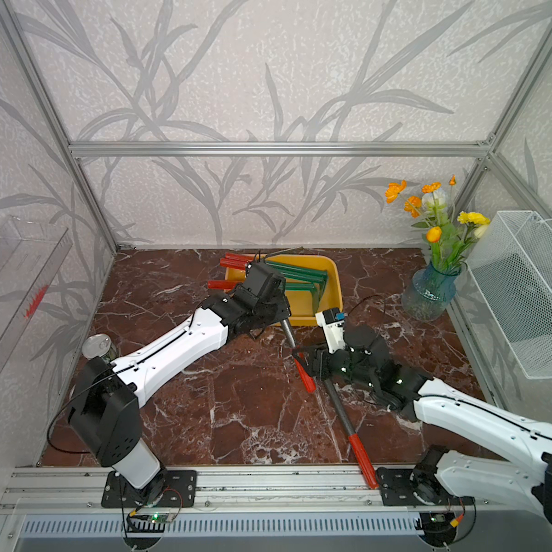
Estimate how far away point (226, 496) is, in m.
0.742
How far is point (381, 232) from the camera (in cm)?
123.9
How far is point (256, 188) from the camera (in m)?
1.091
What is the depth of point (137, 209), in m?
1.146
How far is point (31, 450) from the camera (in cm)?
83.5
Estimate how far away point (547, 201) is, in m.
0.807
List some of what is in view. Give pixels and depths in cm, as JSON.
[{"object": "white wire mesh basket", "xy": [512, 275], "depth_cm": 99.1}, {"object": "blue glass vase", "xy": [434, 283], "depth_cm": 93.2}, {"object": "orange yellow artificial flowers", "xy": [447, 236], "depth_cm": 89.1}]
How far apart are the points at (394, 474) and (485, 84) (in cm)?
97.3
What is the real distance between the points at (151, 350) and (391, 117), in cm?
86.1
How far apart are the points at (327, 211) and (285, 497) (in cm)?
84.6
